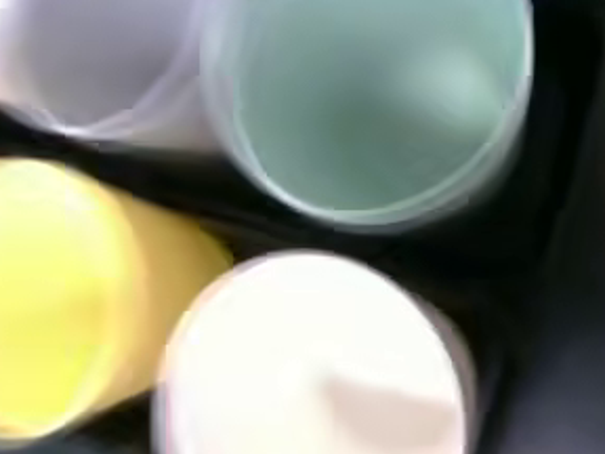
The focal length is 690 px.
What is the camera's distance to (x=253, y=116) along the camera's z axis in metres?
0.170

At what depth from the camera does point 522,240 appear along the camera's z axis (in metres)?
0.228

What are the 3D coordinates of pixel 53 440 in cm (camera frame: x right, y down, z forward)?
(-10.4, 9.0, 28.9)

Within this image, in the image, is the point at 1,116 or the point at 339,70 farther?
the point at 1,116

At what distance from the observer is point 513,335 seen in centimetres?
22.7

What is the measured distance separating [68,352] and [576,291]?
157mm

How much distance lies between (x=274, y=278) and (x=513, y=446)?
11.5 cm

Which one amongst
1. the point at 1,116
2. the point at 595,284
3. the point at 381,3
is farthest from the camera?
the point at 1,116

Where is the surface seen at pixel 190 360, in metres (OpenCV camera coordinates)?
(-0.027, 0.033, 0.169)

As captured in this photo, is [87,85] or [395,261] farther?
[395,261]

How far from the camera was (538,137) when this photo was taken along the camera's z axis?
22.9 cm

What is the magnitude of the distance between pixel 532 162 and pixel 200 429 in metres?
0.139

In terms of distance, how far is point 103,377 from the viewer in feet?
0.589

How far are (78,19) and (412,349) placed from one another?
127 millimetres

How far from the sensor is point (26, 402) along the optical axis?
0.617 feet

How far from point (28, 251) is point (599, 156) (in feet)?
0.582

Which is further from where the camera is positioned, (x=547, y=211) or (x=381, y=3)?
(x=547, y=211)

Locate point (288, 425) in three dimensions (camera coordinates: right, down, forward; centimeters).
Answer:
(-0.3, 4.9, 16.9)

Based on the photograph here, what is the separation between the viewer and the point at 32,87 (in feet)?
0.631

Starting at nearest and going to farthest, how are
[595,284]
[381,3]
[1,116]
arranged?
[381,3], [595,284], [1,116]

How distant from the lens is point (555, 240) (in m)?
0.225

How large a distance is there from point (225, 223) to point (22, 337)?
92 mm

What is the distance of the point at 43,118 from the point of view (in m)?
0.193
